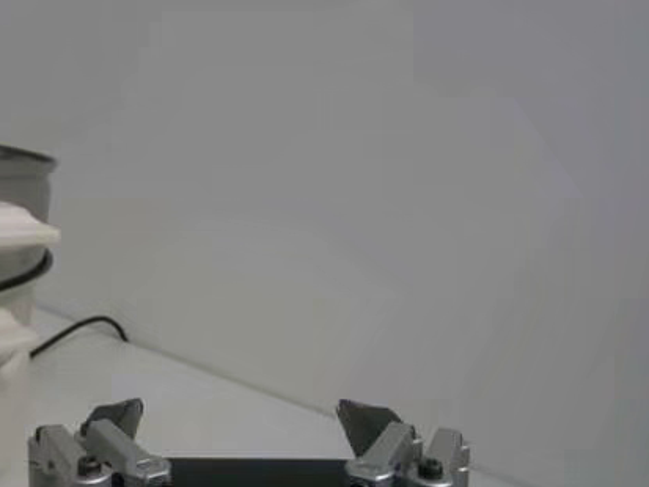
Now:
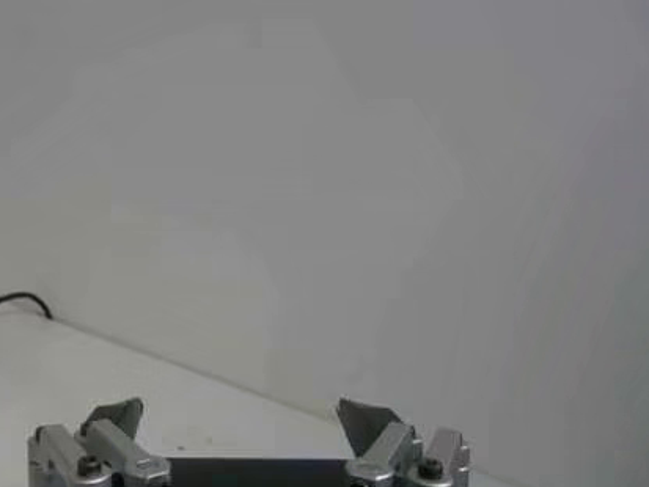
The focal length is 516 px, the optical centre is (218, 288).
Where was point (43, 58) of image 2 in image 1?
[115, 87]
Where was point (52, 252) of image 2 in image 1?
[126, 275]
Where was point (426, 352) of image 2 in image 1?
[519, 378]
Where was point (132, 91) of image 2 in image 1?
[204, 116]
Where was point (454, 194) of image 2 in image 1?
[549, 211]
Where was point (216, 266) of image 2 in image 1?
[291, 288]
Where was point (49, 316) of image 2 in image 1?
[124, 339]
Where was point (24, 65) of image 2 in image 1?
[97, 94]
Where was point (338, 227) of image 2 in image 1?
[420, 247]
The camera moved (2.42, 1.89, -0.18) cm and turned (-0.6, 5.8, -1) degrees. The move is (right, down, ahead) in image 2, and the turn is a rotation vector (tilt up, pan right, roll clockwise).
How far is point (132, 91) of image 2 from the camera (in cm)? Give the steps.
Match in image 1: (204, 116)
Lens distortion: small
Without the rotation = (204, 116) rotated by (0.6, -5.8, 1) degrees = (154, 108)
Shift in x = 154 - 132 = 22 px
Pixels from centre = 154 - 218 = -64 px
Depth = (focal length * move right - pixels from centre * move ahead) / shift = (516 * 2.42 - (-64) * (-0.18)) / 22 = (1248.72 - 11.52) / 22 = 1237.2 / 22 = 56.2 cm
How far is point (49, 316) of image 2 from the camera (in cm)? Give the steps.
Match in image 1: (124, 339)
Lens distortion: small
Without the rotation = (124, 339) rotated by (0.6, -5.8, 1) degrees = (68, 333)
Shift in x = 68 - 49 = 19 px
Pixels from centre = 68 - 218 = -150 px
Depth = (focal length * move right - pixels from centre * move ahead) / shift = (516 * 2.42 - (-150) * (-0.18)) / 19 = (1248.72 - 27) / 19 = 1221.72 / 19 = 64.3 cm
